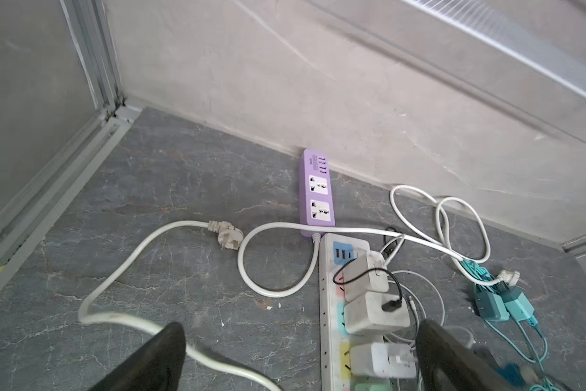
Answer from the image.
In a NumPy image array indexed as img[row, col] with row 0 at the top, is the row index of the purple power strip near (317,212) smaller than that of the white plug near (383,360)? Answer in JSON.
Answer: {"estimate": "yes"}
In the camera view, is neither 'the gripper is right of the white plug' nor 'the white plug is left of the gripper' false? Answer in JSON.
Answer: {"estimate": "no"}
